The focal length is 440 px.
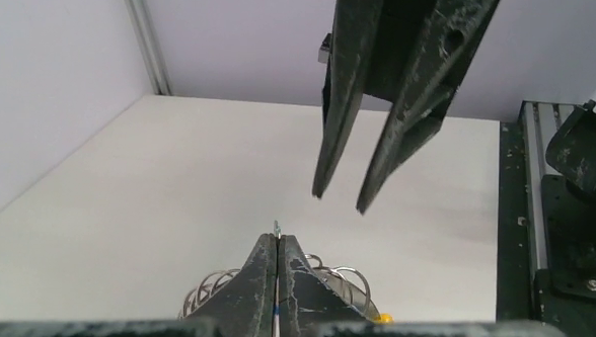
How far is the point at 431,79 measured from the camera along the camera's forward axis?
184 mm

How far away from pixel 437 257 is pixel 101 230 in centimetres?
44.4

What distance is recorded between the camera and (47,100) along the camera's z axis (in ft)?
2.352

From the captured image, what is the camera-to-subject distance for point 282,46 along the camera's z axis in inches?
32.96

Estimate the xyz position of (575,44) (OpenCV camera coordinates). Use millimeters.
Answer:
(418, -188, 681)

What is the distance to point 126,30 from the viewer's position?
0.874 metres

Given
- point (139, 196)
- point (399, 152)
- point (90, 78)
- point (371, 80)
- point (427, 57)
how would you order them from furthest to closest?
point (90, 78) > point (139, 196) > point (371, 80) > point (399, 152) > point (427, 57)

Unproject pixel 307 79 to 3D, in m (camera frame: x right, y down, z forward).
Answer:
(0.018, -0.171, 0.859)

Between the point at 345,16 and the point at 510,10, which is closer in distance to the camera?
the point at 345,16

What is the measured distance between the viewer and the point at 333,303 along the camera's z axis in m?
0.086

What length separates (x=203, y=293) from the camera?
48.8 cm

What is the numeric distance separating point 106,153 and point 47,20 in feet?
0.756

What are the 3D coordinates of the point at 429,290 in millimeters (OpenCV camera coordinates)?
(139, 131, 462)

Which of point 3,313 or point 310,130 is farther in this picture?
point 310,130

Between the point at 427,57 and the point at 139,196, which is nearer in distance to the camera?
the point at 427,57

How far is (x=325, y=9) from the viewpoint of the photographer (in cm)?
77.2

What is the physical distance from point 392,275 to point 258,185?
24.5cm

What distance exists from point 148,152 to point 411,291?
50.3cm

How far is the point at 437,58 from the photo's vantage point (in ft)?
0.597

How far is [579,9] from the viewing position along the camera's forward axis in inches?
25.74

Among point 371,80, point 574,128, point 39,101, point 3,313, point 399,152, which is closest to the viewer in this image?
point 399,152

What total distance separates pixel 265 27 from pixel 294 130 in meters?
0.215

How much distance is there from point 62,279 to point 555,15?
78.1cm
